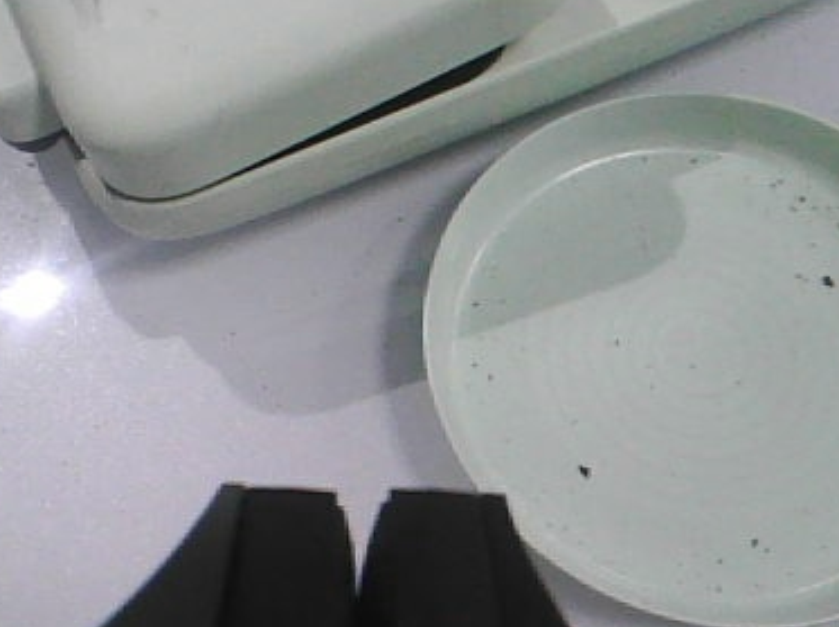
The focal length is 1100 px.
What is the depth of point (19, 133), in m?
0.334
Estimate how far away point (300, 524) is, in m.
0.106
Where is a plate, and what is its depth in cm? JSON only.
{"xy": [718, 347], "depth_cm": 36.9}
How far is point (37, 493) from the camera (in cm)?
35.7
